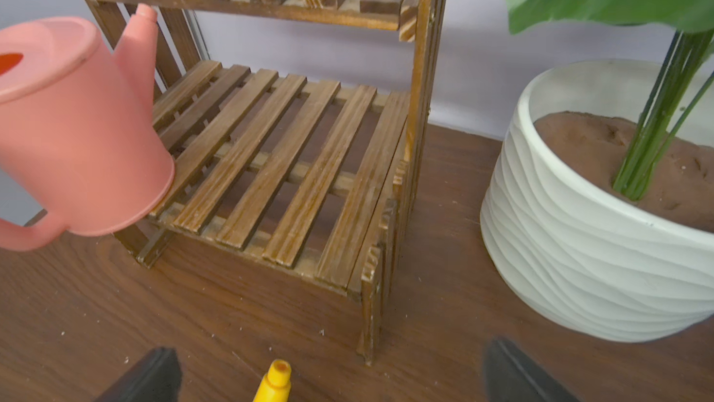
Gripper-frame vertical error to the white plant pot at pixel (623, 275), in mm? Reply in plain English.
The gripper's vertical error to the white plant pot at pixel (623, 275), expressed in its own frame, is 76 mm down.

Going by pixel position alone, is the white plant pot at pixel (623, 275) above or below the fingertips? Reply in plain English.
In the photo, the white plant pot at pixel (623, 275) is above the fingertips.

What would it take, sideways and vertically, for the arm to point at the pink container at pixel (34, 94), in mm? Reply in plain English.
165 mm to the left and 42 mm up, roughly.

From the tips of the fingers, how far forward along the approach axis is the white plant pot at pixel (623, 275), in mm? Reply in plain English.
Estimated 118 mm.

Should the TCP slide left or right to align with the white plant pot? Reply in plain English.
right

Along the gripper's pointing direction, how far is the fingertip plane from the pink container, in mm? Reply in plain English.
Close to 123 mm.

